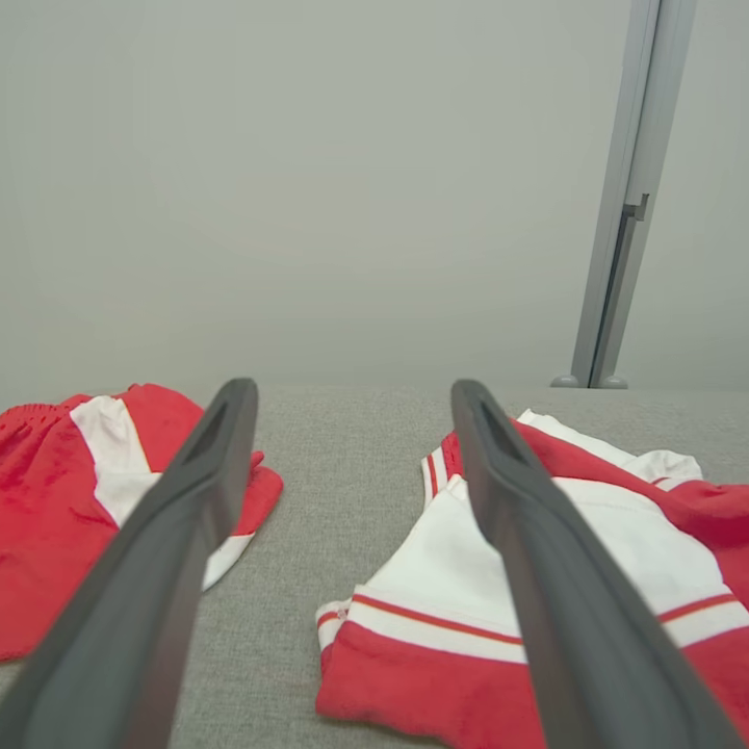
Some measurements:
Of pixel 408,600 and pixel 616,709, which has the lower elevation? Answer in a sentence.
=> Pixel 408,600 is lower.
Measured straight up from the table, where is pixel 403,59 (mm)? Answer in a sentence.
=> It's 285mm up.
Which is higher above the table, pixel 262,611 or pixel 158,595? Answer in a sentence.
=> It's pixel 158,595.
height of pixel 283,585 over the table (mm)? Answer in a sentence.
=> Its height is 0mm.
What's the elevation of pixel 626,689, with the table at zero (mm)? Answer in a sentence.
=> Its height is 153mm.
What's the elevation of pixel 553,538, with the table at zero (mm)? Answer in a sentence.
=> It's 155mm up.
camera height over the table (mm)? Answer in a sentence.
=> The camera is at 205mm.
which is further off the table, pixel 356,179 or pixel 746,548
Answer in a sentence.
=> It's pixel 356,179.
